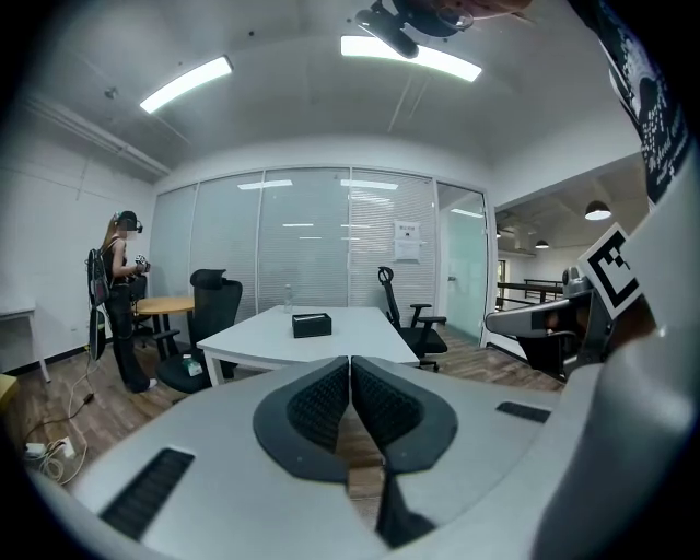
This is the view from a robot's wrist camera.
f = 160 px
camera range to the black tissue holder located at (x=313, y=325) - 82.7cm
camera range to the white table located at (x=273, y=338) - 77.0cm
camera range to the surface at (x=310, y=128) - 177.6cm
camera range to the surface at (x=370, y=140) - 181.4cm
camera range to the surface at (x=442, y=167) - 186.1cm
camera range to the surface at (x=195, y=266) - 177.5cm
